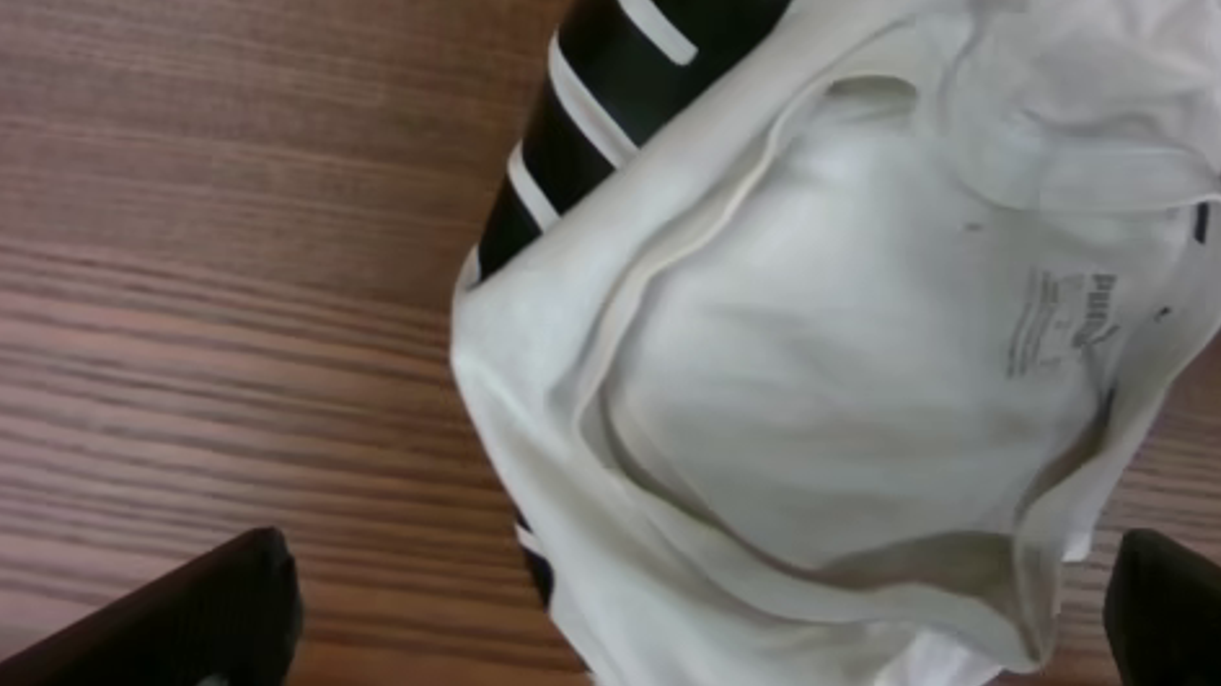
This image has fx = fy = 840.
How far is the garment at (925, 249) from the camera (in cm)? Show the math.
Physical size ~ 16.8 cm
Opposite edges: (542, 99), (1195, 355)
Apparent size = sqrt((1195 - 542)**2 + (355 - 99)**2) = 701 px
Distance = focal length * physical size / apparent size = 840 * 16.8 / 701 = 20.1 cm
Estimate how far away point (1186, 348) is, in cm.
20.4
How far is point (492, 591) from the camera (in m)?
0.267
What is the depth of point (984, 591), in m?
0.224
